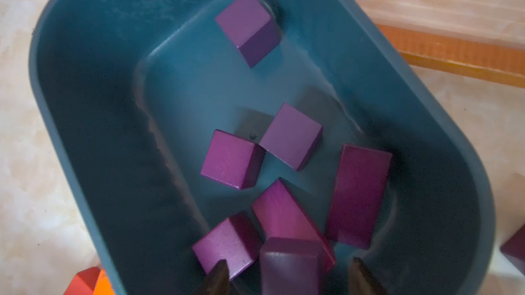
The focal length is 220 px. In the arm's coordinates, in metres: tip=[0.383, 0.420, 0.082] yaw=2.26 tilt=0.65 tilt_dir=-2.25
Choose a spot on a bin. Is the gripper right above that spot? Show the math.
Bin: pixel (83, 127)
Where the gripper would land: (298, 246)
Offset right in the picture ~ -0.123 m
Offset up in the picture ~ 0.065 m
Picture right, in the arm's axes = (cos(yaw), sin(yaw)) = (cos(2.26), sin(2.26)) = (-0.636, 0.772)
Picture up, in the arm's axes = (-sin(yaw), cos(yaw)) = (-0.772, -0.636)
Move = offset right * picture right + offset up * picture up = -0.123 * (-0.636, 0.772) + 0.065 * (-0.772, -0.636) = (0.028, -0.136) m
Target = tip + move = (0.383, 0.420) + (0.028, -0.136) = (0.411, 0.284) m
Length of the move = sqrt(0.028**2 + (-0.136)**2) = 0.139 m
Lined up (within 0.02 m)? 0.139 >= 0.02, so no
